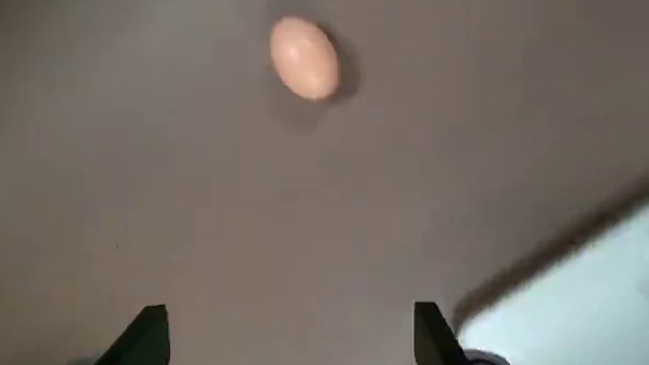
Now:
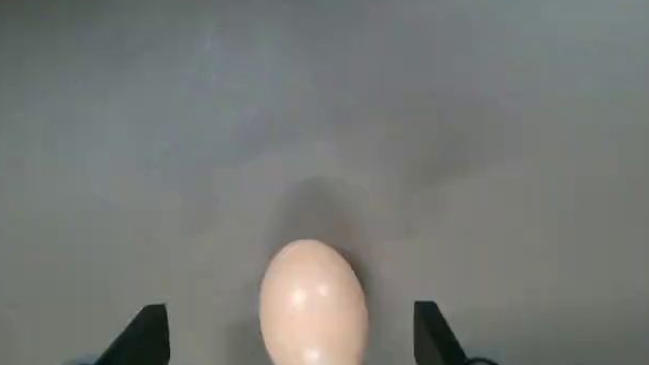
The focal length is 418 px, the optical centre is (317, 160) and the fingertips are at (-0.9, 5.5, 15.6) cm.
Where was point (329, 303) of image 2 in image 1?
[315, 52]
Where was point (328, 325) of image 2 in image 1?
[316, 63]
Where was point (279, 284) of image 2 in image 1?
[282, 48]
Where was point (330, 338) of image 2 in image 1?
[319, 69]
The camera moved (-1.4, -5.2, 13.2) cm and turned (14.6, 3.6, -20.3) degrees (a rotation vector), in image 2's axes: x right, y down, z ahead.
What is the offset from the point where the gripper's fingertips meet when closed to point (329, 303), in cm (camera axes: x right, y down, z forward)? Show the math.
In image 1: (315, 52)
Lens distortion: small
Without the rotation = (315, 52) rotated by (-14.6, -3.6, 20.3) degrees = (308, 160)
Parallax in y = 160 − 303 = -143 px
Pixels from centre = 160 − 160 = 0 px
Depth = (focal length × move down − pixels from centre × move ahead) ÷ parallax = (418 × (-5.2) − 0 × 13.2) ÷ (-143) = (-2173.6 − 0) ÷ (-143) = -2173.6 ÷ (-143) = 15.2 cm
Right of the camera = (x − centre x) × depth ÷ focal length = (329 − 317) × 15.2 ÷ 418 = 0.4 cm
Down from the camera = (y − centre y) × depth ÷ focal length = (303 − 160) × 15.2 ÷ 418 = 5.2 cm
From the fingertips = (right, down, depth) − fingertips = (0.4, 5.2, 15.2) − (-0.9, 5.5, 15.6) = (1.3, -0.3, -0.4) cm
Between the fingers? yes
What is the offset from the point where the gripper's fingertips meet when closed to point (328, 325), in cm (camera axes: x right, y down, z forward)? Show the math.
In image 1: (316, 63)
Lens distortion: small
Without the rotation = (316, 63) rotated by (-14.6, -3.6, 20.3) degrees = (305, 170)
Parallax in y = 170 − 325 = -155 px
Pixels from centre = 170 − 160 = 10 px
Depth = (focal length × move down − pixels from centre × move ahead) ÷ parallax = (418 × (-5.2) − 10 × 13.2) ÷ (-155) = (-2173.6 − 132) ÷ (-155) = -2305.6 ÷ (-155) = 14.9 cm
Right of the camera = (x − centre x) × depth ÷ focal length = (328 − 317) × 14.9 ÷ 418 = 0.4 cm
Down from the camera = (y − centre y) × depth ÷ focal length = (325 − 160) × 14.9 ÷ 418 = 5.9 cm
From the fingertips = (right, down, depth) − fingertips = (0.4, 5.9, 14.9) − (-0.9, 5.5, 15.6) = (1.3, 0.4, -0.7) cm
Between the fingers? yes
